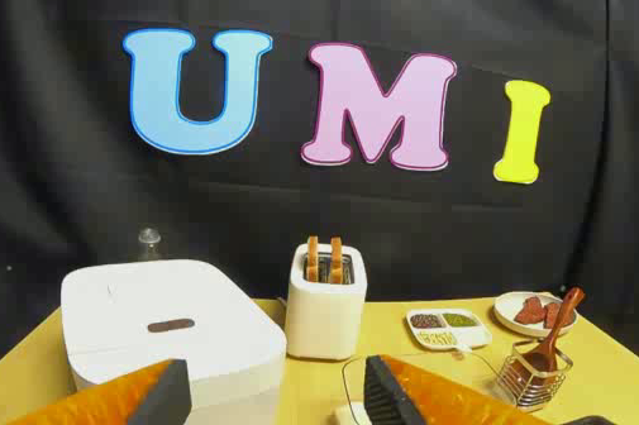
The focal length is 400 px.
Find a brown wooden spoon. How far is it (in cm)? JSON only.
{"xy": [556, 326], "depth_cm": 46.5}
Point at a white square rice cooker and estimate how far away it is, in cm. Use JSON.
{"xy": [168, 343], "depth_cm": 34.7}
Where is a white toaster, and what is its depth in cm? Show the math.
Position in the image: (327, 301)
Endpoints: (288, 295), (365, 302)
Apparent size = √((365 - 288)² + (302 - 295)²) = 77 px
True size ≈ 12.2 cm
Depth = focal length · true size / apparent size = 400 · 12.2 / 77 = 63.4 cm
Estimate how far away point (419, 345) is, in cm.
64.8
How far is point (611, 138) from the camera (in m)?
0.858
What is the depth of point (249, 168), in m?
0.866
